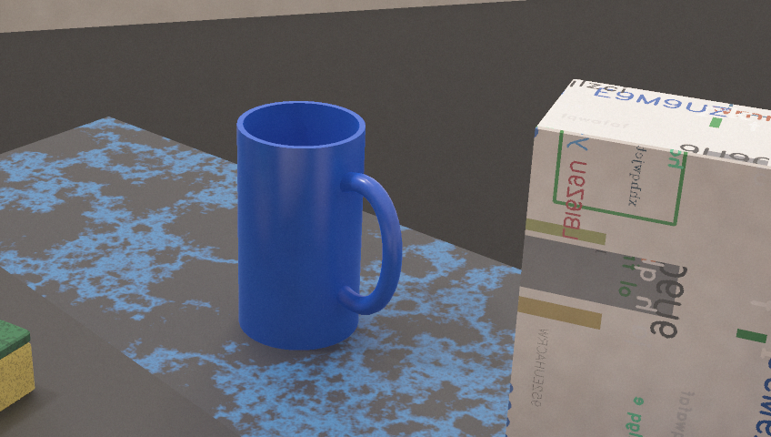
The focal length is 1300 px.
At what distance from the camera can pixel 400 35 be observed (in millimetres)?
3779

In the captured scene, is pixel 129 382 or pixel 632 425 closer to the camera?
pixel 632 425

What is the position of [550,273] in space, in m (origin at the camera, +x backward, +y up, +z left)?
(-0.495, -0.021, -0.063)

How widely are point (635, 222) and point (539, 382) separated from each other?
82 mm

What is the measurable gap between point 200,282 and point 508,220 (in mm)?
1971

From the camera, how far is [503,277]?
2.517 feet

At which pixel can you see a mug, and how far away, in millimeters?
(307, 225), 653 millimeters

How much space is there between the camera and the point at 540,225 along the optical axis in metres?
0.489

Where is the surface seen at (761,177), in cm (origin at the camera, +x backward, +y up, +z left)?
(-45.1, 1.4, -13.0)

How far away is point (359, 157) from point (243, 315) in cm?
11.0

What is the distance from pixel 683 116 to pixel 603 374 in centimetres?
10.4

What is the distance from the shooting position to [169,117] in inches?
122.94

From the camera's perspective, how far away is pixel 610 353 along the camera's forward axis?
19.67 inches

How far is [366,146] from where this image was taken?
3014 millimetres

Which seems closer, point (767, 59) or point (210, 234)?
point (210, 234)

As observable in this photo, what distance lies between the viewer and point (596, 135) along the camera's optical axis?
46.8cm

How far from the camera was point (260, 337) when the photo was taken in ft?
2.256
